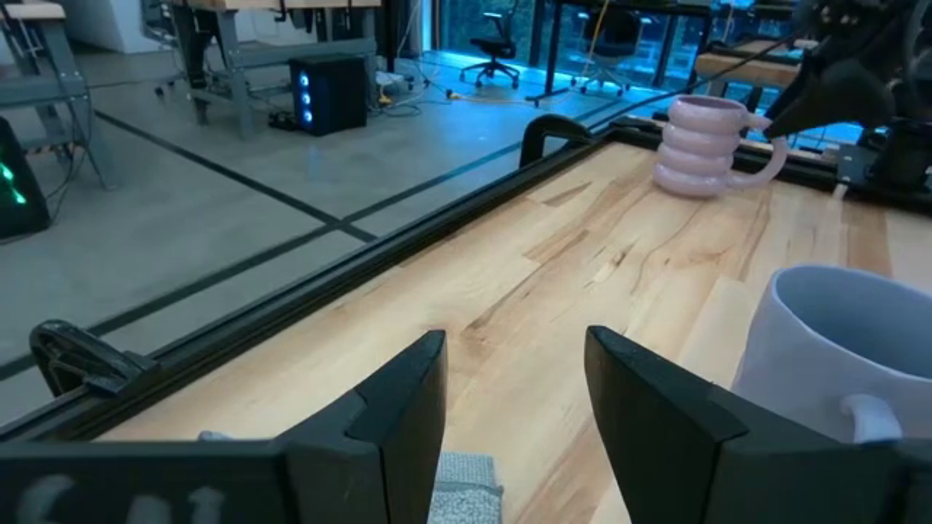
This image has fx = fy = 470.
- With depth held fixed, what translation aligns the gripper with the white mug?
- Right 13.7 centimeters; down 4.5 centimeters.
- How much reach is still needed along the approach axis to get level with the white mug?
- 6.7 centimeters.
